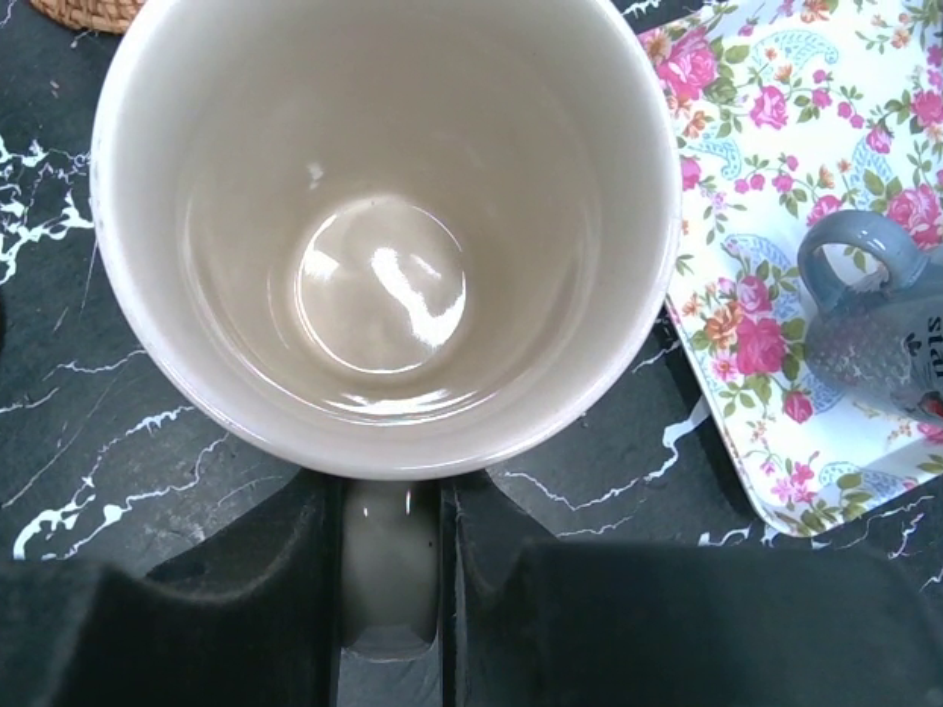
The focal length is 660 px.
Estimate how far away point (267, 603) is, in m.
0.062
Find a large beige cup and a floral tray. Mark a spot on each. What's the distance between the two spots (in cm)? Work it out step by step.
Large beige cup: at (387, 167), depth: about 14.5 cm
Floral tray: at (833, 117), depth: about 28.4 cm
Offset across the image: about 19.7 cm
Depth offset = 28.4 - 14.5 = 13.9 cm
Straight-line distance = sqrt(offset across the image^2 + depth offset^2) = sqrt(19.7^2 + 13.9^2) = 24.1 cm
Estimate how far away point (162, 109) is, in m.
0.104
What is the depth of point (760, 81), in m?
0.282
